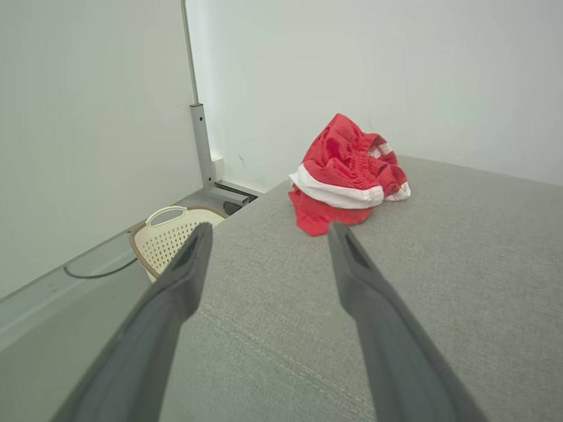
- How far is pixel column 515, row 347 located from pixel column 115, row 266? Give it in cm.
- Approximately 97 centimetres.
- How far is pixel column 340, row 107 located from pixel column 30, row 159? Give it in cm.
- Approximately 74 centimetres.
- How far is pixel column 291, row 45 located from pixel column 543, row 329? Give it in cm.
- Approximately 80 centimetres.
